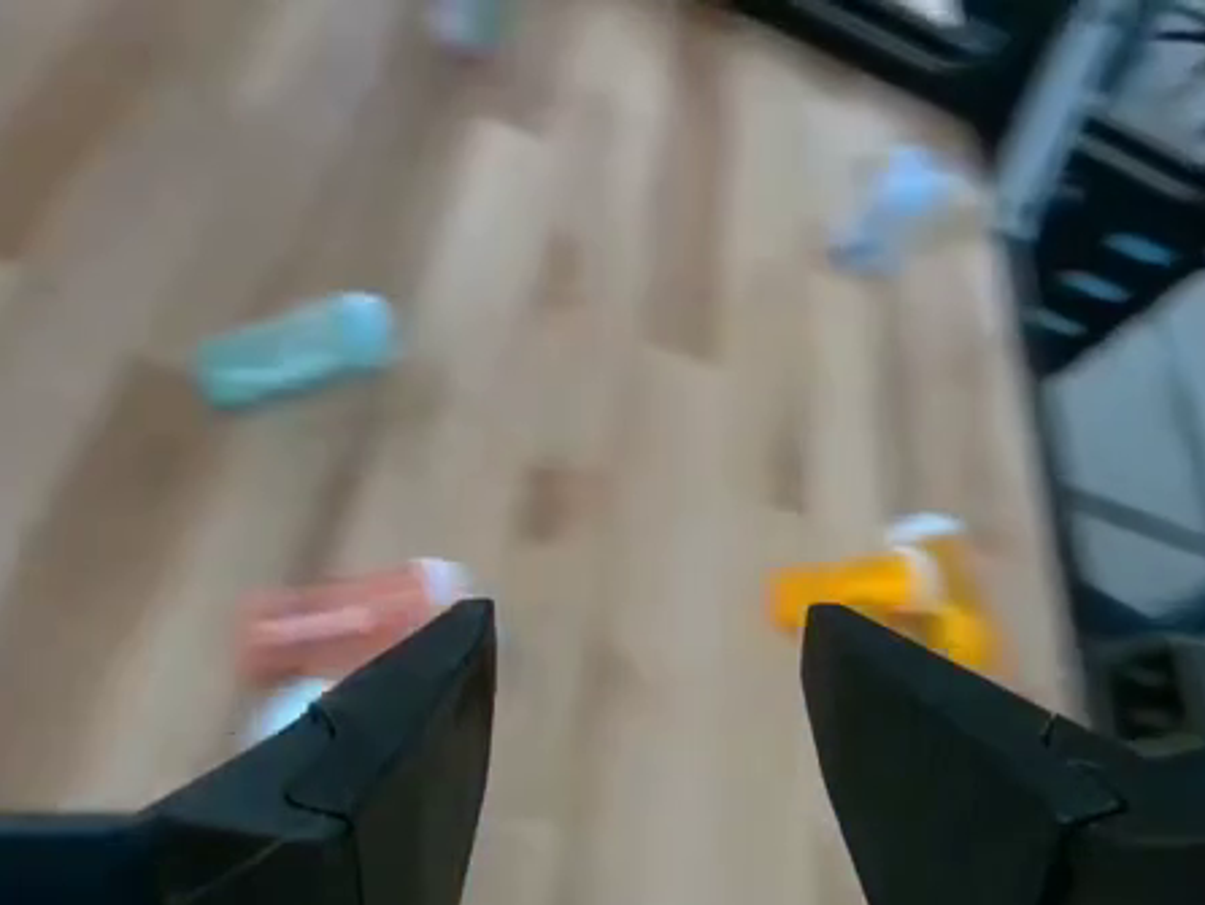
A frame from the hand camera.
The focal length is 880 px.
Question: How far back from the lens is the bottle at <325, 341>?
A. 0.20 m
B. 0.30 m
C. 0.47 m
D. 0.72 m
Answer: B. 0.30 m

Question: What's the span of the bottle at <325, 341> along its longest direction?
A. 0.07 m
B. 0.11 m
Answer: A. 0.07 m

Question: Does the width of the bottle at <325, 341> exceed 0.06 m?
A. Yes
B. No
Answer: B. No

